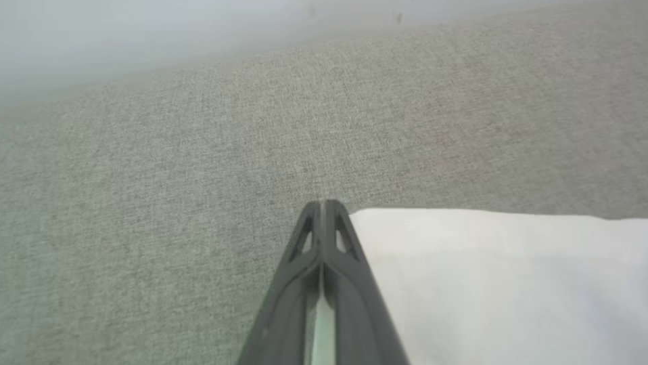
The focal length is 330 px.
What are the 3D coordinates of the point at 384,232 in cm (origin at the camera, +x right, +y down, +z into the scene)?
(2.3, 1.9, 12.1)

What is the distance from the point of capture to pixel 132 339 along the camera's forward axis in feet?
0.32

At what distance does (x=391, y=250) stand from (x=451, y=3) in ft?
1.12

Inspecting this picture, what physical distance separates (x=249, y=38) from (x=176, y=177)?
9.67 inches

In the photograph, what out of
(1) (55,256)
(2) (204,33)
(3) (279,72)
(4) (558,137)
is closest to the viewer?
(1) (55,256)

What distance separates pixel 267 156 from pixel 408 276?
2.91 inches

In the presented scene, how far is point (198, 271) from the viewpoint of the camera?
0.368ft

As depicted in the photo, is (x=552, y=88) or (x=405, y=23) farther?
(x=405, y=23)

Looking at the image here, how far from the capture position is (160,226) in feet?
0.40

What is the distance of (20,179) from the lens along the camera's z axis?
0.14 metres

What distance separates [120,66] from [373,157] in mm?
310

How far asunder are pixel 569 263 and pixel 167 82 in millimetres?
190

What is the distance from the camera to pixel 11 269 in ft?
0.38

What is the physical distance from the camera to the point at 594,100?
5.96 inches

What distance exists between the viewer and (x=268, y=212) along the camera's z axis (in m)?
0.13

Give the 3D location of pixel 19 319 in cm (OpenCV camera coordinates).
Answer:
(-10.4, 4.7, 10.3)

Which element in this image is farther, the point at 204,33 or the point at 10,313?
the point at 204,33

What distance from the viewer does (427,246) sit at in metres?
0.12

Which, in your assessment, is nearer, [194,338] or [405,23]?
[194,338]

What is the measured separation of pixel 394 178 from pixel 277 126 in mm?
56

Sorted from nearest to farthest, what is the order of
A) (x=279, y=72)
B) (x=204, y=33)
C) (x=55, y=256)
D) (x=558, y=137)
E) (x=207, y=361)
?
(x=207, y=361)
(x=55, y=256)
(x=558, y=137)
(x=279, y=72)
(x=204, y=33)

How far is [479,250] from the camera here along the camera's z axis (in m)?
0.12

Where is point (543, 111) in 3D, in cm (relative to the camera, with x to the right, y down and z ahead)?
(9.9, -3.2, 14.7)
